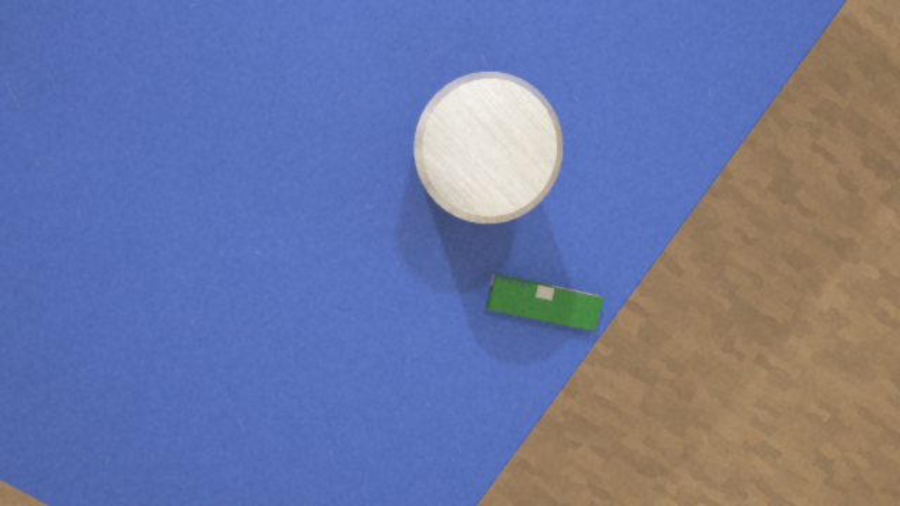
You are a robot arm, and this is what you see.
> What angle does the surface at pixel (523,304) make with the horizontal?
0 degrees
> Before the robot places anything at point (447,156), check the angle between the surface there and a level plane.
0 degrees
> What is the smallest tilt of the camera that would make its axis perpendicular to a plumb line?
80 degrees
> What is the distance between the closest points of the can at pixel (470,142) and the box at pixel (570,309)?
48 millimeters
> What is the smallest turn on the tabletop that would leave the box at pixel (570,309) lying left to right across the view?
13 degrees
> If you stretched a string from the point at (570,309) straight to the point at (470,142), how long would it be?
168 millimeters
